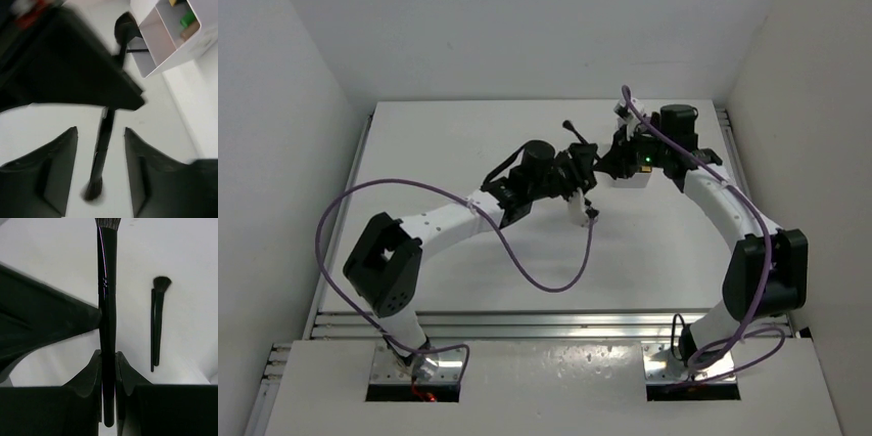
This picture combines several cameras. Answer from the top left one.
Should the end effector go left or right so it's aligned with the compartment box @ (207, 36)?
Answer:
Right
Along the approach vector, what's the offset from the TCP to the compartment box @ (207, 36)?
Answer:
19.5 centimeters
